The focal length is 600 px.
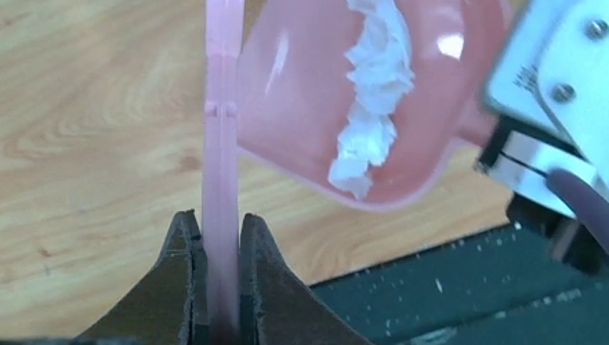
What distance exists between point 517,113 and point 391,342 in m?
0.310

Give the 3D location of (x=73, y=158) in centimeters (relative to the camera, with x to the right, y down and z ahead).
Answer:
(-16.5, -1.0, 41.1)

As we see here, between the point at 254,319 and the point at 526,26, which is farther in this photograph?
the point at 526,26

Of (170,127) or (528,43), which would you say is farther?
(170,127)

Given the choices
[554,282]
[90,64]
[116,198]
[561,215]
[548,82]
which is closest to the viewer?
[548,82]

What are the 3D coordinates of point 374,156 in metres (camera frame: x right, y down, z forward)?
(0.037, -0.009, 0.329)

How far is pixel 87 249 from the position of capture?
0.429 meters

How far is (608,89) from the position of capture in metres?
0.177

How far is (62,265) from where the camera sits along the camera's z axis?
431 mm

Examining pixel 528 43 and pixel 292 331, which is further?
pixel 528 43

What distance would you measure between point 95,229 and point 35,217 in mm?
46

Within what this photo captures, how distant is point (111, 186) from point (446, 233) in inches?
9.58

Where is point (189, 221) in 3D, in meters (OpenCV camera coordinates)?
(-0.025, 0.011, 0.130)

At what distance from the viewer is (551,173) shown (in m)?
0.159

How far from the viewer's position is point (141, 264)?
0.435 meters

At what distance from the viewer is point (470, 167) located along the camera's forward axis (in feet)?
1.416

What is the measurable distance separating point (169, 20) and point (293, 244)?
182 millimetres

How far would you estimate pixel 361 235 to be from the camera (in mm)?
440

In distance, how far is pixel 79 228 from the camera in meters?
0.424

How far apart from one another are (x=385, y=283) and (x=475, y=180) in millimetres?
98

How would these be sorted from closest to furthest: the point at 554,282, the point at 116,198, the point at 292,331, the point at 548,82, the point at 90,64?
the point at 292,331 → the point at 548,82 → the point at 90,64 → the point at 116,198 → the point at 554,282

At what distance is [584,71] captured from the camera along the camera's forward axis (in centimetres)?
17.7

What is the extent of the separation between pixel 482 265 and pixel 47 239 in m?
0.318
